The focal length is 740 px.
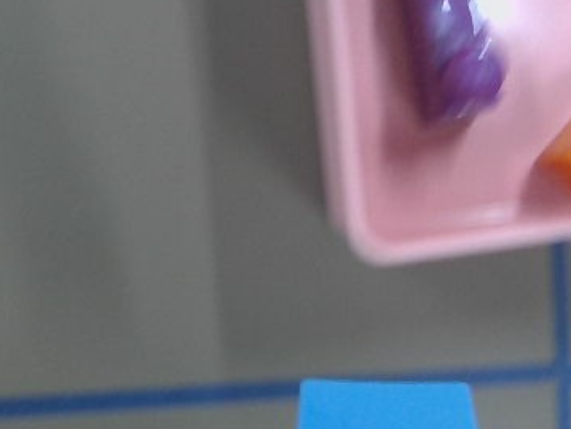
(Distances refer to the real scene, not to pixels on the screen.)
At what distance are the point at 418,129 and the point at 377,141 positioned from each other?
24 mm

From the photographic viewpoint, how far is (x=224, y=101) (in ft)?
1.26

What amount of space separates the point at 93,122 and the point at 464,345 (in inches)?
8.84

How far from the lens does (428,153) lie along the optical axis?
1.282 ft

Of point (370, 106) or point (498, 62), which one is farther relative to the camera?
point (370, 106)

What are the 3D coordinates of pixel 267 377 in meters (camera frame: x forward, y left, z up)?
(0.381, 0.009, -0.083)

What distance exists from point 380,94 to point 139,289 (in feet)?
0.52

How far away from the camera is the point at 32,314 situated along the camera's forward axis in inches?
14.63

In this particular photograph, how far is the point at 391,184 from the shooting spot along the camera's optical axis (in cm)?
38.8

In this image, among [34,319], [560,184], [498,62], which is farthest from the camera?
[560,184]

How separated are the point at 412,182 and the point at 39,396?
0.707ft

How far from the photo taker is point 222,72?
385 millimetres

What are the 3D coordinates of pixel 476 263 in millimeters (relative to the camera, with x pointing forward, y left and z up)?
(394, -102, -27)

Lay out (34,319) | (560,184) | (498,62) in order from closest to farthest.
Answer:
(498,62) < (34,319) < (560,184)

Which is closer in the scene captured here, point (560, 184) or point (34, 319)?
point (34, 319)

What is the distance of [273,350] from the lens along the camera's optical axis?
1.255 ft

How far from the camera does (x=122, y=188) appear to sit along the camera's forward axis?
0.38 m

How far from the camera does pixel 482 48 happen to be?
35.0 centimetres

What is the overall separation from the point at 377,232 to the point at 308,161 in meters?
0.05

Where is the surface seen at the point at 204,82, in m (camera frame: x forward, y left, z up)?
(0.383, 0.041, 0.068)

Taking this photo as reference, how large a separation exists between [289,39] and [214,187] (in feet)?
0.29

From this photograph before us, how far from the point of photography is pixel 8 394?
1.212ft

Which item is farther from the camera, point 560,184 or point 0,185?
point 560,184
